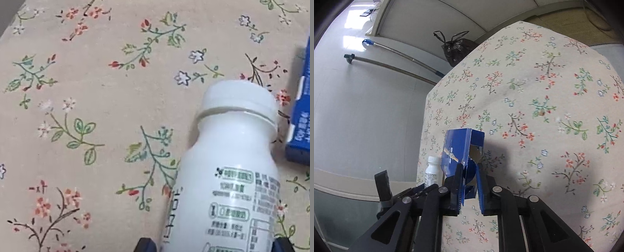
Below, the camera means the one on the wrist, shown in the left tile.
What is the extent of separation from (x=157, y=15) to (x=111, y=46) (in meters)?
0.036

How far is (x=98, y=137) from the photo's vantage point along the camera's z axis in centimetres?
15.9

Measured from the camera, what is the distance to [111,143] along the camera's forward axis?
0.157 metres

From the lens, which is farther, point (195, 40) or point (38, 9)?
point (38, 9)

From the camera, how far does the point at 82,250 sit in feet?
0.455

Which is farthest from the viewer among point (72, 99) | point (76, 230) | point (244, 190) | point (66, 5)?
point (66, 5)

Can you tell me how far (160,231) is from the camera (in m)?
0.139

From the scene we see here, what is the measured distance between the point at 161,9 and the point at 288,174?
0.135m

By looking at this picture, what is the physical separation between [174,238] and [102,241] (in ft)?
0.188

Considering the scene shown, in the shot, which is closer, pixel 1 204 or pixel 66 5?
pixel 1 204

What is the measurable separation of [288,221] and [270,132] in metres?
0.056

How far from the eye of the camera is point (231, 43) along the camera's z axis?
6.83 inches

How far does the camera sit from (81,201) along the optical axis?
148 mm

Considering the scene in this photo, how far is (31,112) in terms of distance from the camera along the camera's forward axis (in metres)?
0.168

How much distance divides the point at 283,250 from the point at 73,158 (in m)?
0.118

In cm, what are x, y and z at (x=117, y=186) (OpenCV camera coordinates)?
(-2.1, 3.2, 14.9)

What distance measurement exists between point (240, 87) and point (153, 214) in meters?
0.077

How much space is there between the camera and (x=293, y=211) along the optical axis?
5.34 inches

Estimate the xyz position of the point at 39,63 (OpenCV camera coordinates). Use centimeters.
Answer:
(-8.1, -4.5, 18.1)

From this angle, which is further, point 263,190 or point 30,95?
point 30,95

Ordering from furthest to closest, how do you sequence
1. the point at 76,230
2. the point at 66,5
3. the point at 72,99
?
the point at 66,5, the point at 72,99, the point at 76,230

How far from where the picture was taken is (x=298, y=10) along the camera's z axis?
182mm

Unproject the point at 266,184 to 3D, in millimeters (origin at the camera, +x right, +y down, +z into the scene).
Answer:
(42, 22, 100)
